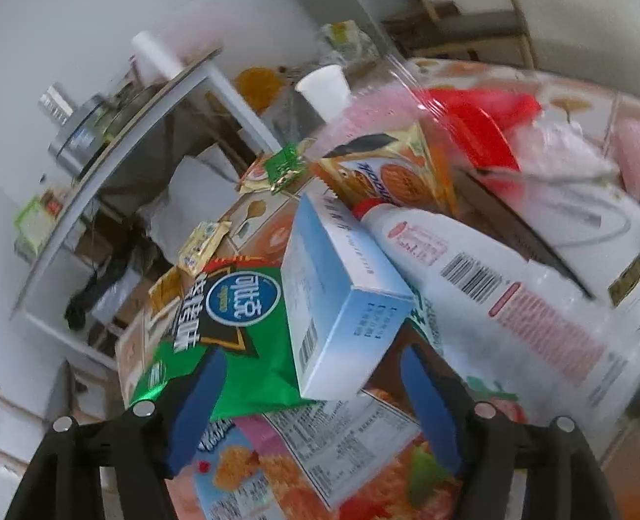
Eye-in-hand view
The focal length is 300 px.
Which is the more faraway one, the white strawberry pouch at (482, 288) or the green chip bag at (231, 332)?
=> The green chip bag.
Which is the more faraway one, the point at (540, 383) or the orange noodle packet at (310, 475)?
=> The orange noodle packet at (310, 475).
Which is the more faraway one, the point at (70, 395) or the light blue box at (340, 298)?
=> The point at (70, 395).
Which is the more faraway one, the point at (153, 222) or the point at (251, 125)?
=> The point at (153, 222).
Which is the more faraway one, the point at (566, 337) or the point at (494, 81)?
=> The point at (494, 81).
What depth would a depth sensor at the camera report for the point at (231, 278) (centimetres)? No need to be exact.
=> Approximately 23 cm.
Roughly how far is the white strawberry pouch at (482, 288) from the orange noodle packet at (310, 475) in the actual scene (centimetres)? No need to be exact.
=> Approximately 11 cm.
